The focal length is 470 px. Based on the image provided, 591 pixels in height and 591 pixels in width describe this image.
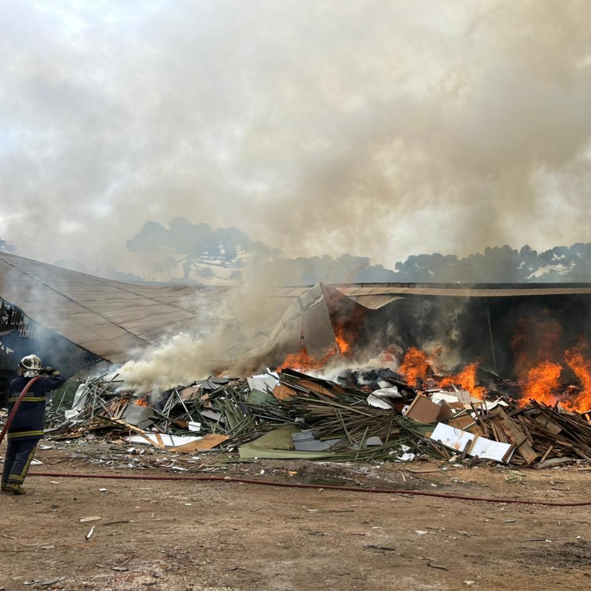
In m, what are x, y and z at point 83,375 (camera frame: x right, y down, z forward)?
(-7.41, 2.80, 16.33)

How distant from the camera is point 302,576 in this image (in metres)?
3.56

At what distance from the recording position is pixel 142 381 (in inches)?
560

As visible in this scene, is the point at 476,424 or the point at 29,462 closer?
the point at 29,462

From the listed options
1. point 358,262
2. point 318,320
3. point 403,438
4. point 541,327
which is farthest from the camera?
point 358,262

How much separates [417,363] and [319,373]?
187 inches

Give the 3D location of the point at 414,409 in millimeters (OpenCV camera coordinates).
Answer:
(2778, 2641, 10844)

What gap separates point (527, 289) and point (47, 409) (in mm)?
17616

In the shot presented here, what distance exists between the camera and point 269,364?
1495cm

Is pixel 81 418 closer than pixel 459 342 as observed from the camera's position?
Yes

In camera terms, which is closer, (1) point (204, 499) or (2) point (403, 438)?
(1) point (204, 499)

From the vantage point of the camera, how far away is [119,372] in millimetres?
14812

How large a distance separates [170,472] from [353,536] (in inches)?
161

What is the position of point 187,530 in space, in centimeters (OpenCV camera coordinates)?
(-106, 232, 460)

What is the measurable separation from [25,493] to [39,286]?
1541 centimetres

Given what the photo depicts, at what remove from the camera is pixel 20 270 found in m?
19.8

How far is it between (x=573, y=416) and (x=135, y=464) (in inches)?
387

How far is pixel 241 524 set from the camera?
491 centimetres

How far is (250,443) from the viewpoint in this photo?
9719mm

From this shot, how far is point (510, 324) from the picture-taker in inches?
743

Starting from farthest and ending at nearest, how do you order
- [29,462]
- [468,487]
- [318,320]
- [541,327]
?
[541,327], [318,320], [468,487], [29,462]

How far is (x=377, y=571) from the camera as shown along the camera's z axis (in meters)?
3.74

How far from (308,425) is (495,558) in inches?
244
